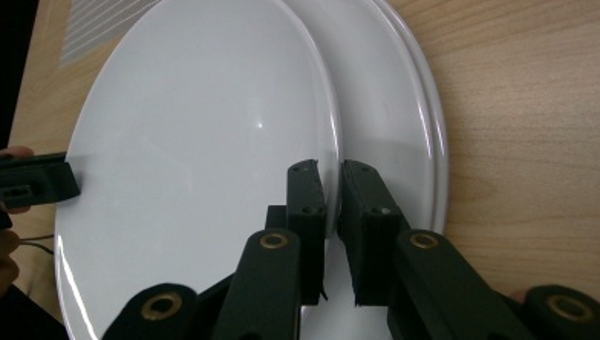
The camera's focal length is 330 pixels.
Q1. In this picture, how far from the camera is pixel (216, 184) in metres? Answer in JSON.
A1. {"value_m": 0.173}

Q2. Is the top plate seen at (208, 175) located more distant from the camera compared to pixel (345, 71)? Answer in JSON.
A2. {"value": true}

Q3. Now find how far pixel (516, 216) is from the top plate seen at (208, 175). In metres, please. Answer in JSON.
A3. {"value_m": 0.139}

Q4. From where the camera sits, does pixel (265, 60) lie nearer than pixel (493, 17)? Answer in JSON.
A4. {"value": false}

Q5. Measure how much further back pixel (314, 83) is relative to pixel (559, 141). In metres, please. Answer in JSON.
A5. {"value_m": 0.023}

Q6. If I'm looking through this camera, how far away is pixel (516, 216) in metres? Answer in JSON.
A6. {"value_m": 0.098}

